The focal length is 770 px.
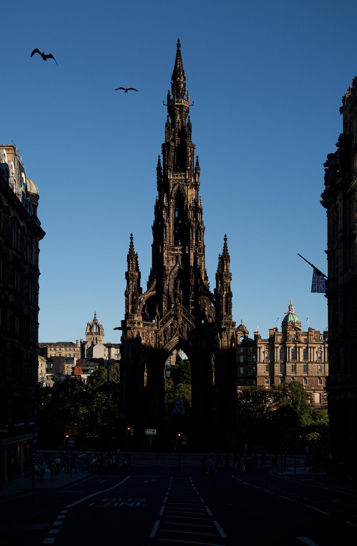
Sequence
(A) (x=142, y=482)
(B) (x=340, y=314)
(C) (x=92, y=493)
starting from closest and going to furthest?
(C) (x=92, y=493) → (A) (x=142, y=482) → (B) (x=340, y=314)

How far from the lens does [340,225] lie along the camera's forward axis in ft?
196

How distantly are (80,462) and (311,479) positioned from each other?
31847 millimetres

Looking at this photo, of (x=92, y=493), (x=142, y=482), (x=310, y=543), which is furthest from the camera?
(x=142, y=482)

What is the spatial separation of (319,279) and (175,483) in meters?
21.2

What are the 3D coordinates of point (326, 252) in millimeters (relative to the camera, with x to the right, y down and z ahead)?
(12376, -1721, 64688)

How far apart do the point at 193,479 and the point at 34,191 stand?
28.5 metres

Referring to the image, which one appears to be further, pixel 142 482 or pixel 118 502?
pixel 142 482

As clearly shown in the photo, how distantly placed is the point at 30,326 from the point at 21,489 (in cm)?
2114

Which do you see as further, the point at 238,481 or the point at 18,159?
the point at 18,159

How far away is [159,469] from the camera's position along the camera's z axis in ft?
218

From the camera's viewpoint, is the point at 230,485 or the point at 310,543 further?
the point at 230,485

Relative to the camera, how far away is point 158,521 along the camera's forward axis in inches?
953

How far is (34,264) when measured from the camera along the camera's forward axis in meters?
66.5

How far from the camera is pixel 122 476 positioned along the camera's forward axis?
5719 cm

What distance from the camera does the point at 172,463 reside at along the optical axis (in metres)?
75.8

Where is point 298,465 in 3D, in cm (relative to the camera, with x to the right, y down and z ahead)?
(1138, 1828, 7344)

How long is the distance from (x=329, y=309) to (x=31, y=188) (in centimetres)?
2731

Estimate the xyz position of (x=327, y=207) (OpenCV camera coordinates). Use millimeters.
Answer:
(12362, -5423, 64125)

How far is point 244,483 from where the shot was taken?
1882 inches

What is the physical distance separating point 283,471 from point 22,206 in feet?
98.2

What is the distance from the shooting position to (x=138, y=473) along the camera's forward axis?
201 feet

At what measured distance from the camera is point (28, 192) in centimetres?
6575
